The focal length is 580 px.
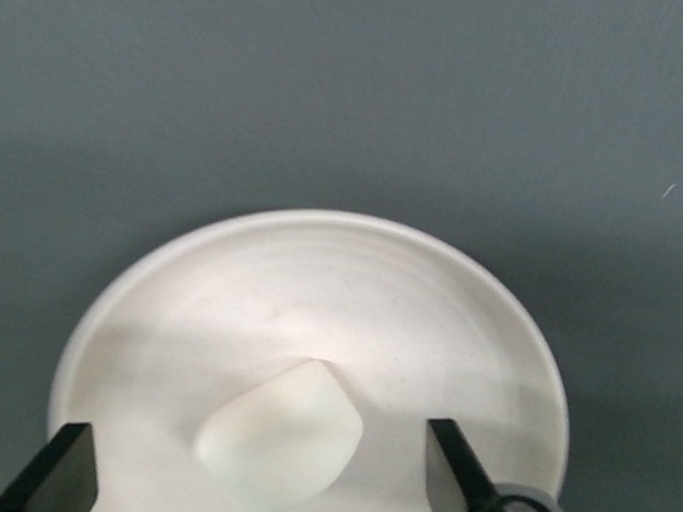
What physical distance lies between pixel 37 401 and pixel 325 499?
0.451ft

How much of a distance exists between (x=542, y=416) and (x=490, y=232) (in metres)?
0.078

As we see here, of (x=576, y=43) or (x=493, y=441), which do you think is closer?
(x=576, y=43)

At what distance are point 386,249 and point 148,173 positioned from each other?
98 mm

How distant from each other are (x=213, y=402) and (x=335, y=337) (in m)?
0.060

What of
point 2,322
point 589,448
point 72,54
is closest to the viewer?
point 72,54

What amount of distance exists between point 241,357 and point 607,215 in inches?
6.22

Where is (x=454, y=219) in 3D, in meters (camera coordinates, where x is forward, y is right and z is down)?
(0.233, 0.045, -0.015)

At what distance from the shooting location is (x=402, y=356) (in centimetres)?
24.3

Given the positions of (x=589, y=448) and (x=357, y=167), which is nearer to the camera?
(x=357, y=167)

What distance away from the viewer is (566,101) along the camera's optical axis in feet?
0.723

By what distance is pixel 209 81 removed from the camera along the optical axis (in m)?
0.213

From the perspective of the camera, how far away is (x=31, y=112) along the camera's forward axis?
213mm

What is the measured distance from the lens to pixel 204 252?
0.706 feet

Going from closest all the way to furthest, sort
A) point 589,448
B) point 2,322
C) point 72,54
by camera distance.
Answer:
point 72,54, point 2,322, point 589,448

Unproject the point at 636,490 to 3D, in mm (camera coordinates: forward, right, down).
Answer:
(276, 135, 108)

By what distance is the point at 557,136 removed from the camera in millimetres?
224

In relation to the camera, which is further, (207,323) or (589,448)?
(589,448)

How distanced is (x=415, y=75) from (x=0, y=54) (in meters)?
0.156

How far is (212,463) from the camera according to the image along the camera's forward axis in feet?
0.829

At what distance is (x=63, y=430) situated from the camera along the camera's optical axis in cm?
14.0

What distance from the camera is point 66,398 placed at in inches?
8.58

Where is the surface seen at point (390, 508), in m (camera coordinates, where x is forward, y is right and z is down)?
(0.266, 0.022, 0.114)
